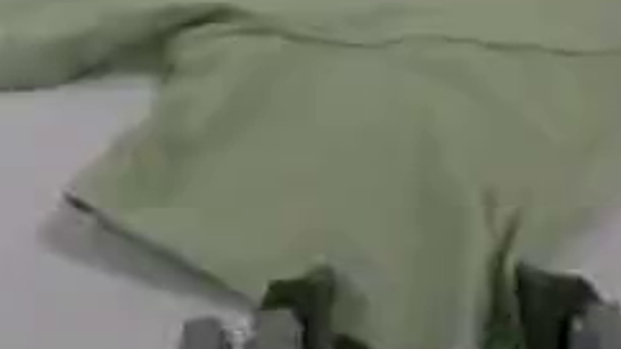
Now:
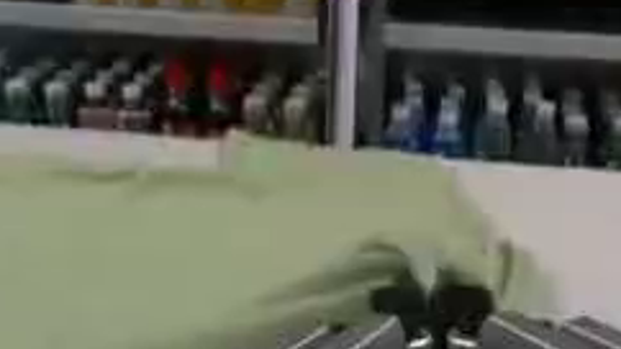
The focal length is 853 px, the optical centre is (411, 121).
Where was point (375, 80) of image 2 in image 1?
out of view
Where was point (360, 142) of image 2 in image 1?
out of view
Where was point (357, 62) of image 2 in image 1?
out of view
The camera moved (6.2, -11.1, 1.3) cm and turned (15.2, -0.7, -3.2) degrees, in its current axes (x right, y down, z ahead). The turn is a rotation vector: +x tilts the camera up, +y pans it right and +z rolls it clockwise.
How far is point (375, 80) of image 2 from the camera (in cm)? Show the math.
Match in image 1: out of view, so can't triangulate
Depth by eye ≈ 140.9 cm
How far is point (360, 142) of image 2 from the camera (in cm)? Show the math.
Match in image 1: out of view, so can't triangulate
Depth by eye ≈ 142.7 cm
